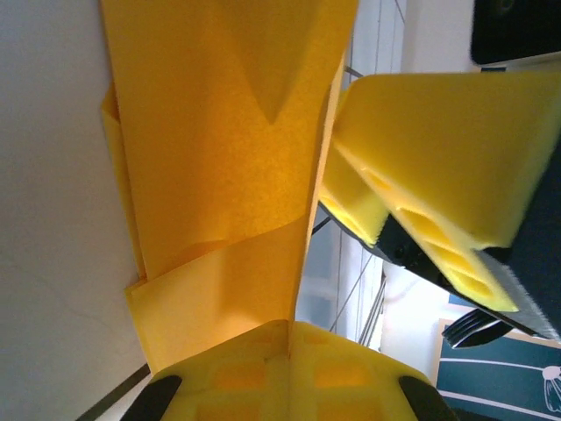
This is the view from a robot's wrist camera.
1. Work out how far the point at 130,260 is from the camera's viewpoint. Round it.
8 centimetres
2. If you measured from the camera, would the point at 496,366 or the point at 402,171 be closer?
The point at 402,171
3. distance camera the point at 497,147
Round it.
6 centimetres
4. Checking: how far is the point at 497,147 from the point at 117,93? Round it.
7 centimetres
5. Looking at this photo, what's the depth of the point at 140,55? Round it.
7 centimetres
6. distance camera the point at 117,93
Round it.
7 centimetres
7. Estimate the real-world distance between the point at 131,239 and the point at 140,55. Round it.
4 centimetres
8. Please report the distance between the lens and the point at 131,239. Round it.
8 centimetres
